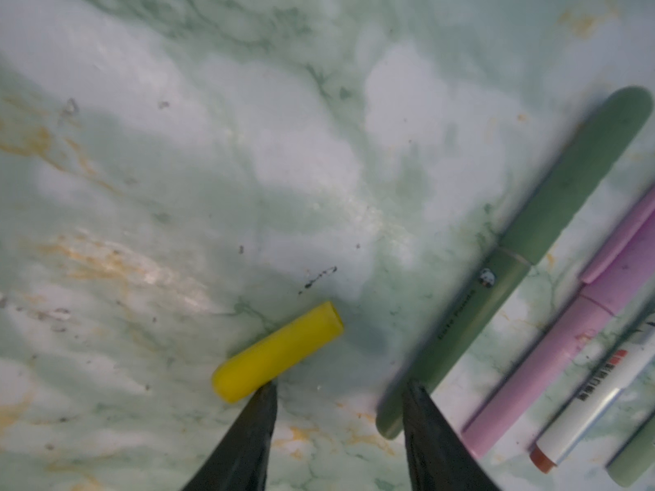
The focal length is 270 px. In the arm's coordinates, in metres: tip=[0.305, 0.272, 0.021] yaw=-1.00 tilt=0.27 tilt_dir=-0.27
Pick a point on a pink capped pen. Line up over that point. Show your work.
Pink capped pen: at (604, 314)
Spot straight below the gripper: (331, 376)
Error right in the picture ~ 0.105 m
Error up in the picture ~ 0.018 m
Picture right, in the arm's axes = (cos(yaw), sin(yaw)) = (cos(-1.00), sin(-1.00)) = (0.540, -0.841)
Picture up, in the arm's axes = (-sin(yaw), cos(yaw)) = (0.841, 0.540)
Move = error right * picture right + error up * picture up = 0.105 * (0.540, -0.841) + 0.018 * (0.841, 0.540) = (0.072, -0.079) m
Target = tip + move = (0.305, 0.272) + (0.072, -0.079) = (0.377, 0.193) m
Length of the move = sqrt(0.072**2 + (-0.079)**2) = 0.107 m
Lined up before moving (within 0.02 m)? 0.107 >= 0.02, so no
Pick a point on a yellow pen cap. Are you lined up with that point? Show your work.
Yellow pen cap: at (278, 353)
Spot straight below the gripper: (331, 376)
Error right in the picture ~ -0.018 m
Error up in the picture ~ 0.018 m
Picture right, in the arm's axes = (cos(yaw), sin(yaw)) = (cos(-1.00), sin(-1.00)) = (0.540, -0.841)
Picture up, in the arm's axes = (-sin(yaw), cos(yaw)) = (0.841, 0.540)
Move = error right * picture right + error up * picture up = -0.018 * (0.540, -0.841) + 0.018 * (0.841, 0.540) = (0.005, 0.025) m
Target = tip + move = (0.305, 0.272) + (0.005, 0.025) = (0.310, 0.297) m
Length of the move = sqrt(0.005**2 + 0.025**2) = 0.025 m
Lined up (within 0.02 m)? 0.025 >= 0.02, so no
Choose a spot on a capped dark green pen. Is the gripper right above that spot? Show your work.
Capped dark green pen: at (519, 263)
Spot straight below the gripper: (331, 376)
Error right in the picture ~ 0.063 m
Error up in the picture ~ 0.040 m
Picture right, in the arm's axes = (cos(yaw), sin(yaw)) = (cos(-1.00), sin(-1.00)) = (0.540, -0.841)
Picture up, in the arm's axes = (-sin(yaw), cos(yaw)) = (0.841, 0.540)
Move = error right * picture right + error up * picture up = 0.063 * (0.540, -0.841) + 0.040 * (0.841, 0.540) = (0.068, -0.031) m
Target = tip + move = (0.305, 0.272) + (0.068, -0.031) = (0.373, 0.241) m
Length of the move = sqrt(0.068**2 + (-0.031)**2) = 0.075 m
Lined up (within 0.02 m)? 0.075 >= 0.02, so no
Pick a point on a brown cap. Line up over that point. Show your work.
Brown cap: at (620, 373)
Spot straight below the gripper: (331, 376)
Error right in the picture ~ 0.132 m
Error up in the picture ~ -0.016 m
Picture right, in the arm's axes = (cos(yaw), sin(yaw)) = (cos(-1.00), sin(-1.00)) = (0.540, -0.841)
Picture up, in the arm's axes = (-sin(yaw), cos(yaw)) = (0.841, 0.540)
Move = error right * picture right + error up * picture up = 0.132 * (0.540, -0.841) + (-0.016) * (0.841, 0.540) = (0.058, -0.120) m
Target = tip + move = (0.305, 0.272) + (0.058, -0.120) = (0.363, 0.152) m
Length of the move = sqrt(0.058**2 + (-0.120)**2) = 0.133 m
Lined up before moving (within 0.02 m)? 0.133 >= 0.02, so no
